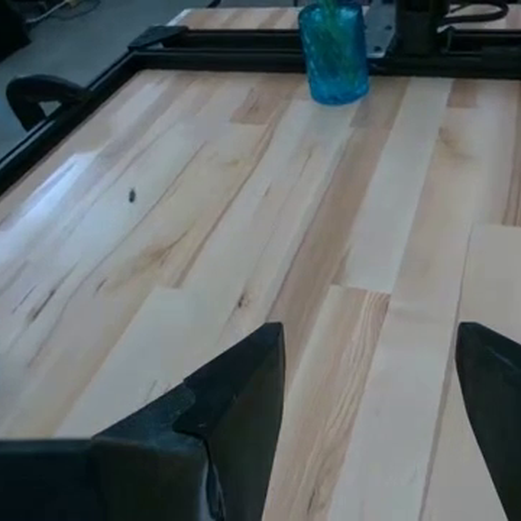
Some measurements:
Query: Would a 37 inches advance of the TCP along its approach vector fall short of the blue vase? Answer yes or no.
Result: no
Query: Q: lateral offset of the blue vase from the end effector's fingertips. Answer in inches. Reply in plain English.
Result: Lining my fingers up with the blue vase takes a sideways move of 0.3 inches to the left.
